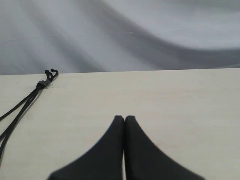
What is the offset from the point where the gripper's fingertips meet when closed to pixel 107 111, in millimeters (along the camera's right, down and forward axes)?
(-35, 42, 368)

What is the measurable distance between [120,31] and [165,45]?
0.790 ft

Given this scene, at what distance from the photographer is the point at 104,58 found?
1020 millimetres

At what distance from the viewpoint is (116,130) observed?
0.311 ft

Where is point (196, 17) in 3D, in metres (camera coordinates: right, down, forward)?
(0.361, -0.307, 0.881)

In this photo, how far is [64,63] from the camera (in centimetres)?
106.3

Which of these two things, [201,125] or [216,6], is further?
[216,6]

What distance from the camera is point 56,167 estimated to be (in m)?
0.341

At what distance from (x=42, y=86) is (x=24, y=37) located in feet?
1.799

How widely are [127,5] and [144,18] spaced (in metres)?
0.099

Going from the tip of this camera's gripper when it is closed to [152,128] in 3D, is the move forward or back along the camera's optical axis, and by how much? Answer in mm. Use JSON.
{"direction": "forward", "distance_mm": 300}

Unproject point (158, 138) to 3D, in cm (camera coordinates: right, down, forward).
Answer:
(8.1, 11.8, 39.2)

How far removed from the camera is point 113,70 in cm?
104.3

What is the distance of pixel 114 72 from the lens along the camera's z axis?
2.334 ft

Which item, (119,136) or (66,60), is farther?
(66,60)

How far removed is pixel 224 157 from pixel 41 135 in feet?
1.240

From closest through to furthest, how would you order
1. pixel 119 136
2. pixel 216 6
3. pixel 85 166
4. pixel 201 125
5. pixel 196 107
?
pixel 85 166 → pixel 119 136 → pixel 201 125 → pixel 196 107 → pixel 216 6

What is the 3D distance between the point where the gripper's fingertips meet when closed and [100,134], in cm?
30.5

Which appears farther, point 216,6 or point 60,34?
point 60,34

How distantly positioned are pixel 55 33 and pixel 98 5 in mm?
280

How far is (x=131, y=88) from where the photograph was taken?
59.5cm

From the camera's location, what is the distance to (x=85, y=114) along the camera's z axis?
480 mm

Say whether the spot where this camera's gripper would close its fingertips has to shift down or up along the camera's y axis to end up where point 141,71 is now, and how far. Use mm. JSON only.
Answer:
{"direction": "up", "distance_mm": 77}

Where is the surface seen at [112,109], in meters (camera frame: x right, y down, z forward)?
(-0.019, 0.071, 0.495)

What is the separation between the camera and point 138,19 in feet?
2.994

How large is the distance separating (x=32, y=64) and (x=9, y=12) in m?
0.295

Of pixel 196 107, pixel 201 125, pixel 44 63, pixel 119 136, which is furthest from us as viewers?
pixel 44 63
